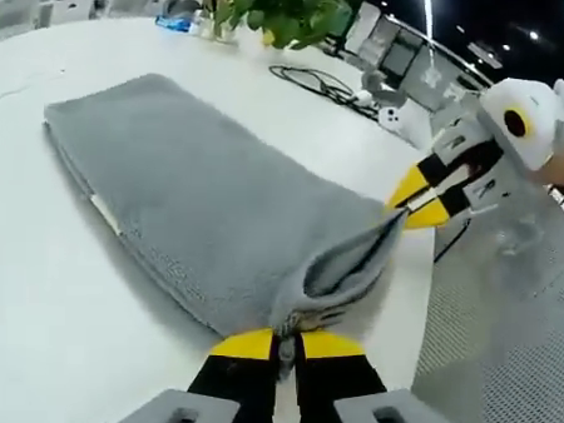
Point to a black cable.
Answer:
[320,86]

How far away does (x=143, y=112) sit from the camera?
226 mm

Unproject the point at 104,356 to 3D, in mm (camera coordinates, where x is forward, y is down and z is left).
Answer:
(101, 75, 94)

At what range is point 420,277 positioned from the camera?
9.44 inches

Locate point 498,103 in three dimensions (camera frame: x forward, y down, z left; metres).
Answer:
(0.141, -0.084, -0.165)

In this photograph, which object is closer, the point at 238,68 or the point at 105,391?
the point at 105,391

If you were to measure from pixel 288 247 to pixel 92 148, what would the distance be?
177 mm

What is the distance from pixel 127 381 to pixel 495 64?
6.395m

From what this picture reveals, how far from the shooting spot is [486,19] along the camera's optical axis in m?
2.554

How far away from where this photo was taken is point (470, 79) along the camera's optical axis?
429.7 centimetres

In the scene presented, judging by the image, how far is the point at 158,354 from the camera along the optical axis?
0.116 meters

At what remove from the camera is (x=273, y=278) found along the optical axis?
154 millimetres

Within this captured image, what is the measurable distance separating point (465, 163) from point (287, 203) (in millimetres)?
166

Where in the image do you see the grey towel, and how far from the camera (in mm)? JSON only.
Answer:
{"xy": [201, 218], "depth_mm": 169}

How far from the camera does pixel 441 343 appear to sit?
0.177m

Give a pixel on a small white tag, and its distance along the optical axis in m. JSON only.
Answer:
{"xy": [107, 215], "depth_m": 0.148}

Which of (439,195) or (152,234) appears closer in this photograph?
(152,234)

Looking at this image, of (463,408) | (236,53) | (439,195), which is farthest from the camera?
(236,53)

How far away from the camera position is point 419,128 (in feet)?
2.664

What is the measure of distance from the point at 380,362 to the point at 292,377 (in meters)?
0.068

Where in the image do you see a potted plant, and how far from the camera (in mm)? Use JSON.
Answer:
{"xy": [282, 5], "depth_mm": 521}
